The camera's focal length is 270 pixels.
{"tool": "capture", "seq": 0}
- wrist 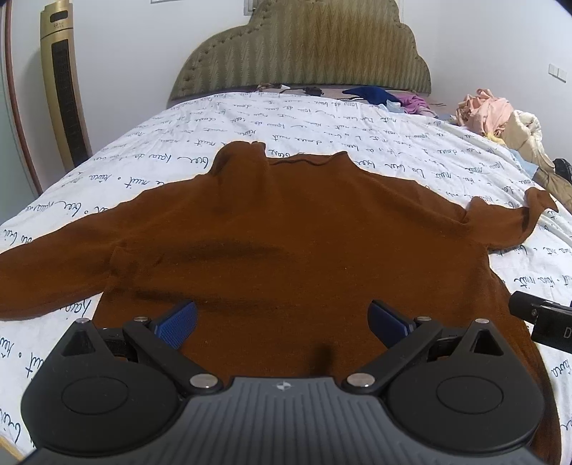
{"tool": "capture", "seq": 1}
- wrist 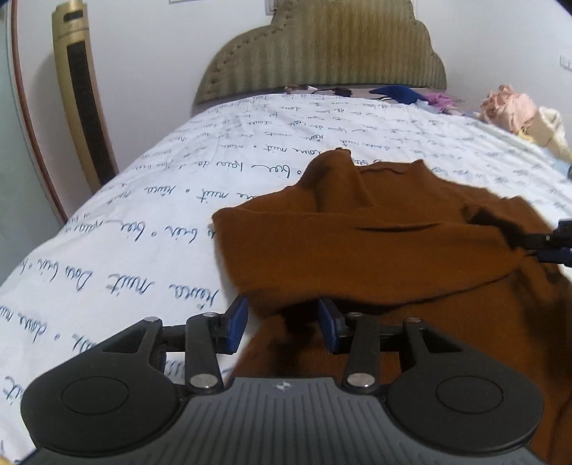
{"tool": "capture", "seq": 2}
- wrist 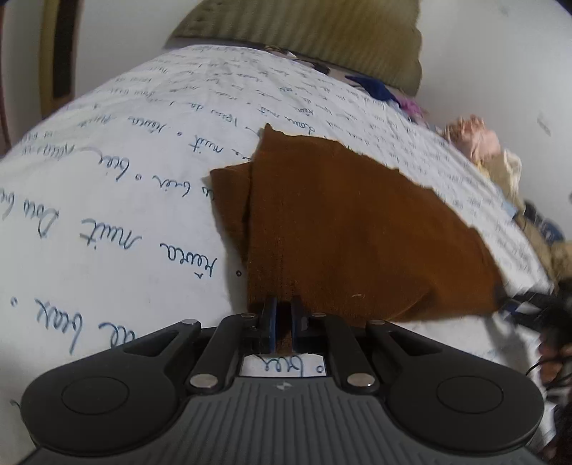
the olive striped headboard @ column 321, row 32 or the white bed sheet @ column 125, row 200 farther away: the olive striped headboard
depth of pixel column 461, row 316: 255mm
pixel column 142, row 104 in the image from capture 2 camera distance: 258mm
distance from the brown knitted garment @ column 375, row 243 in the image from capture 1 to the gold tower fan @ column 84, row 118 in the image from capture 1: 915mm
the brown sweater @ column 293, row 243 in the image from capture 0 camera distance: 259mm
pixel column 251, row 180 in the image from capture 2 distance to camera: 240mm
